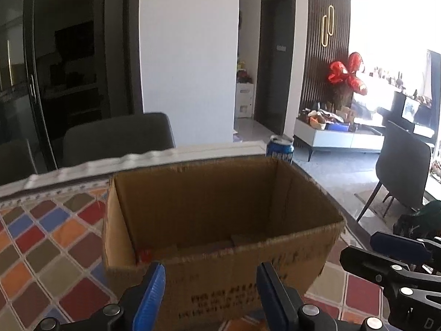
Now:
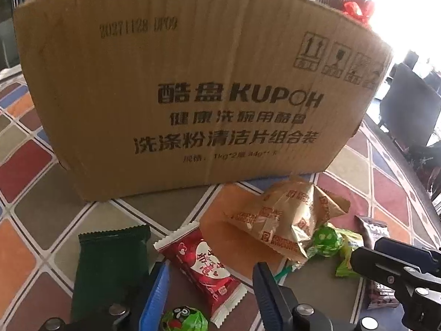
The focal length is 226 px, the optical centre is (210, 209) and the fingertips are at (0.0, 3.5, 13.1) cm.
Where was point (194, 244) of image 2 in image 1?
out of view
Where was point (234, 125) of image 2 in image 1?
[233, 300]
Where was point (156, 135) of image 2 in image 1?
[191, 311]
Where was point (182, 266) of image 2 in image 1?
out of view
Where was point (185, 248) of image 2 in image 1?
out of view
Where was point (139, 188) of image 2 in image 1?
[180, 327]
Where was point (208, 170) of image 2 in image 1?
[221, 315]
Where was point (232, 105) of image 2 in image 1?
[231, 294]
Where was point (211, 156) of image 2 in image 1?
[222, 311]
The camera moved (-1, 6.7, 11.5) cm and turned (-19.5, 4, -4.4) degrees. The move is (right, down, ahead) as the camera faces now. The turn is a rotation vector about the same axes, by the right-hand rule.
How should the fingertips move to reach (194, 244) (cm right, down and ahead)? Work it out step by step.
In image 1: out of view, so can't triangulate
Estimated depth ≈ 13.7 cm
Right of the camera = (x - centre x) · depth / focal length = (194 - 210) · 13.7 / 226 = -1.0 cm
Down from the camera = (y - centre y) · depth / focal length = (244 - 209) · 13.7 / 226 = 2.1 cm
From the fingertips = (right, down, depth) - fingertips = (-1.0, 2.1, 13.7) - (0.0, 3.5, 13.1) = (-1.0, -1.4, 0.6) cm
If I closed now, would that point be between the fingertips? maybe
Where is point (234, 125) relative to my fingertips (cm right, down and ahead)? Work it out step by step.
In image 1: (233, 300)
Lens distortion: too large to triangulate
Estimated depth ≈ 13.0 cm
Right of the camera ≈ 1.4 cm
Down from the camera ≈ -5.1 cm
From the fingertips = (right, down, depth) - fingertips = (1.4, -5.1, 13.0) - (0.0, 3.5, 13.1) = (1.4, -8.6, -0.1) cm
If I closed now, would that point be between the fingertips? no
